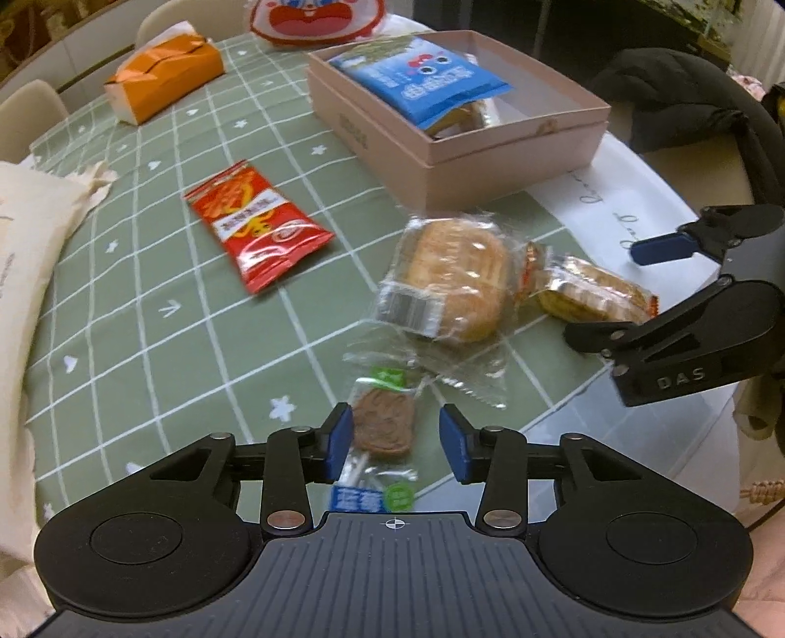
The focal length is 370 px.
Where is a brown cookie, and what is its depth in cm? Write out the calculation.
Position in the image: (382, 412)
Endpoints: (381, 457), (384, 389)
Span in pixels = sqrt((384 - 381)**2 + (457 - 389)**2) = 68 px
Physical span ~ 3.3 cm
Distance from the camera = focal length * physical span / span in pixels = 370 * 3.3 / 68 = 18.0 cm
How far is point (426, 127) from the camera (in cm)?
21.8
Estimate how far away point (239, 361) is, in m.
0.194
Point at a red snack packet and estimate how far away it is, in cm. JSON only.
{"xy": [257, 225], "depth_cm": 23.2}
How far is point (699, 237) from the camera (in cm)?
16.0
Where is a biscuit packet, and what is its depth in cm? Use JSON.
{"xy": [576, 291], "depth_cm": 19.3}
